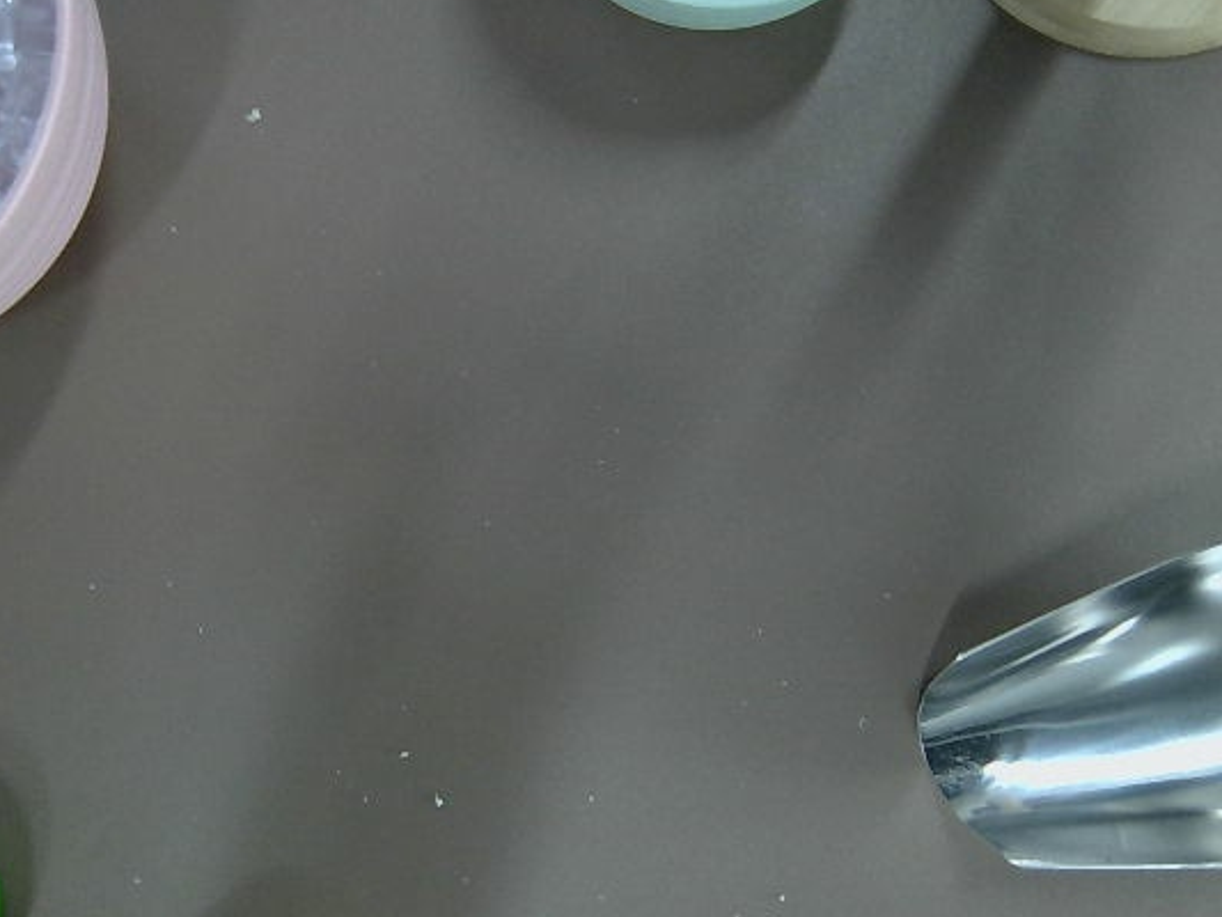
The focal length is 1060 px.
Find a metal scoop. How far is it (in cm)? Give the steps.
Position in the image: (1113, 709)
Opposite edges: (1089, 594), (1089, 870)
Size in pixels = 870 - 594 = 276 px
True size ~ 8.6 cm
Depth = focal length * true size / size in pixels = 1060 * 8.6 / 276 = 33.0 cm
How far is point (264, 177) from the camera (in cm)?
37.4
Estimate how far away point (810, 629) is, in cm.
35.5
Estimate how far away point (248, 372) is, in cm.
37.0
